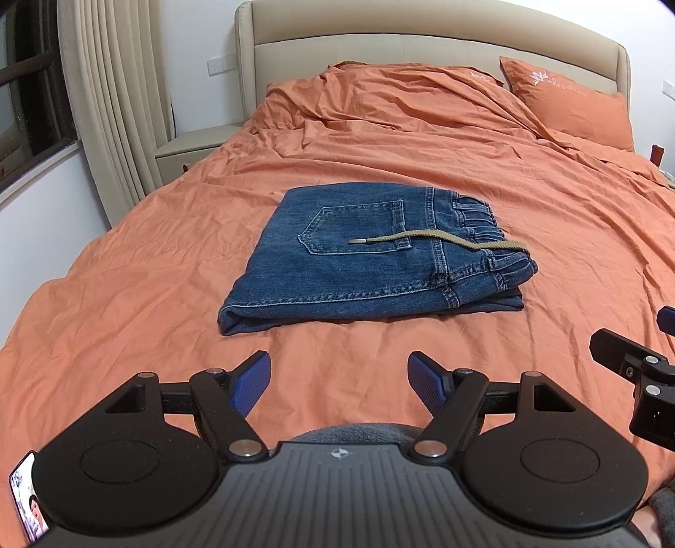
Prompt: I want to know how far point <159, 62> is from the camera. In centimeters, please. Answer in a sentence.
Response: Point <159, 62> appears at a camera distance of 109.9 cm.

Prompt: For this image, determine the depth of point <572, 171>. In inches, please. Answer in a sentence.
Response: The camera sees point <572, 171> at a depth of 23.7 in.

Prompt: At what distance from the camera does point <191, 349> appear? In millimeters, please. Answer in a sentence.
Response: Measured from the camera, point <191, 349> is 280 mm away.

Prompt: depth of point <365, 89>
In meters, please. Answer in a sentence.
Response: The depth of point <365, 89> is 0.866 m.

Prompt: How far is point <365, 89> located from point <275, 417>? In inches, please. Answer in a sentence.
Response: The segment joining point <365, 89> and point <275, 417> has a length of 38.5 in.

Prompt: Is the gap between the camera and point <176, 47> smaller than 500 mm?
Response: Nope

